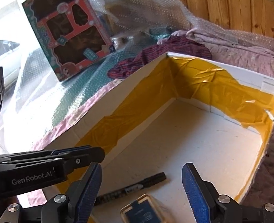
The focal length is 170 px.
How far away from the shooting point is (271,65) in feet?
1.323

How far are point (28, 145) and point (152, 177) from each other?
397mm

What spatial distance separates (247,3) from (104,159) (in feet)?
2.186

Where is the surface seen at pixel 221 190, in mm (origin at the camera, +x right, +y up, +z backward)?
(128, -116, -208)

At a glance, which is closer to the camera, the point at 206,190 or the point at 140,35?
the point at 206,190

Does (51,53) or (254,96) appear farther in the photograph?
(51,53)

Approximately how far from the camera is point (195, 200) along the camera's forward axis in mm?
85

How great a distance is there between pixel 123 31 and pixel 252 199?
0.832 m

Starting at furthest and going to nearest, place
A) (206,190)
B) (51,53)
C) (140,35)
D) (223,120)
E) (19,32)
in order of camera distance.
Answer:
(19,32)
(140,35)
(51,53)
(223,120)
(206,190)

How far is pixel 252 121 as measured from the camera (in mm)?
253

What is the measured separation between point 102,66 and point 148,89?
1.238 ft

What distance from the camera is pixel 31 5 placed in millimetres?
556

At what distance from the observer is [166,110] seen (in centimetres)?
36.3

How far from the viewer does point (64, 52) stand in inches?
26.27

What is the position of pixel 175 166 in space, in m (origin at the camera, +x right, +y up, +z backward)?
(0.065, -0.091, -0.264)

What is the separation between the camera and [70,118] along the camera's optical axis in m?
0.451

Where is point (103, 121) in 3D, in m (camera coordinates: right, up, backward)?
(-0.055, -0.016, -0.269)

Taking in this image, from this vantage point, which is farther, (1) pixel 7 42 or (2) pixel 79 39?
(1) pixel 7 42

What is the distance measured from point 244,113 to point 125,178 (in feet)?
0.799

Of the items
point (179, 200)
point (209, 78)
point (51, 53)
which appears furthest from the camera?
point (51, 53)

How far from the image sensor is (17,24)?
3.032 m

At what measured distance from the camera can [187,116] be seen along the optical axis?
337 mm
